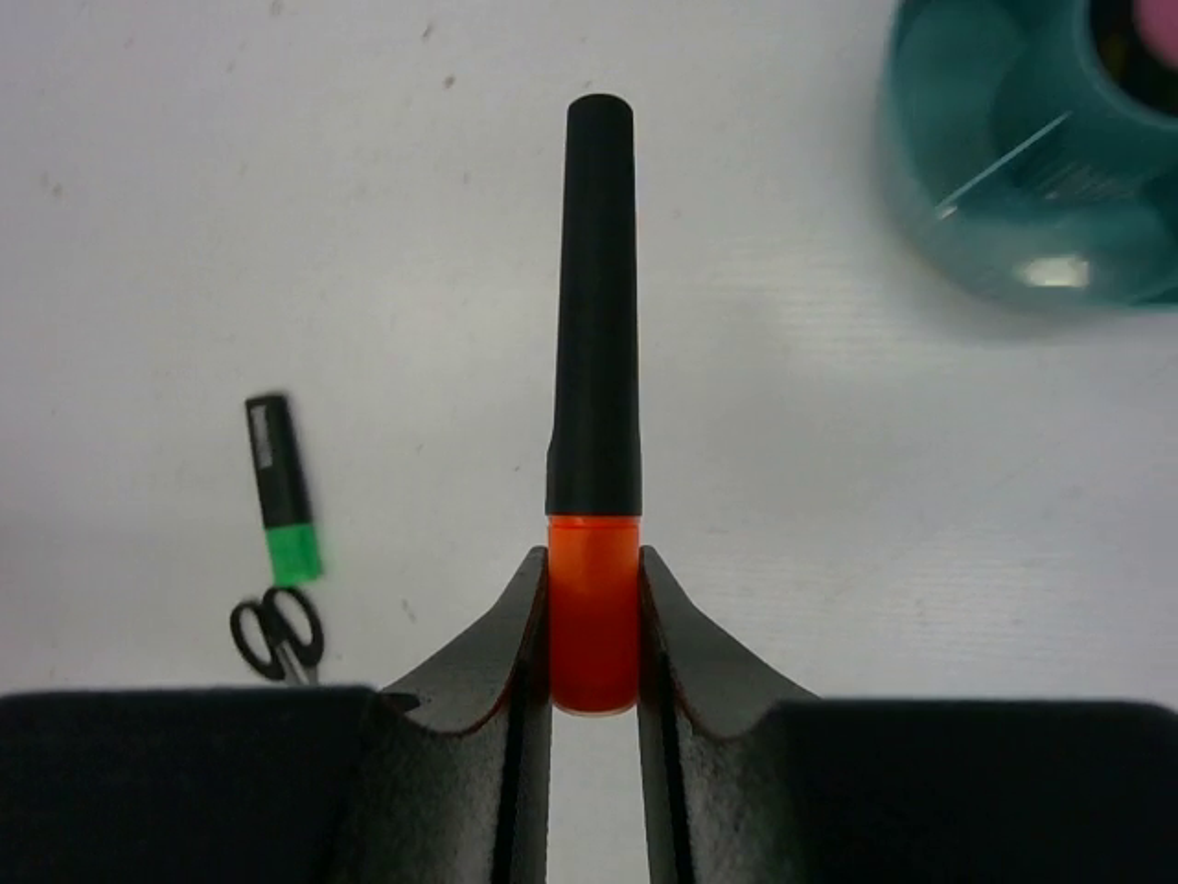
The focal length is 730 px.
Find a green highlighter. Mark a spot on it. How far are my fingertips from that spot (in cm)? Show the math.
Where the fingertips would meet: at (596, 540), depth ≈ 14.9 cm
Green highlighter: at (291, 544), depth ≈ 39.1 cm
Forward = object depth - fingertip depth = 39.1 - 14.9 = 24.2 cm
Right of the fingertips ≈ -16.8 cm
Down from the fingertips ≈ 3.1 cm
Total distance = sqrt(forward^2 + right^2 + down^2) = sqrt(24.2^2 + (-16.8)^2 + 3.1^2) = 29.6 cm
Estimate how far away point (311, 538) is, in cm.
39.7
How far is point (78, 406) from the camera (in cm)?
43.8
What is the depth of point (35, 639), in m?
0.473
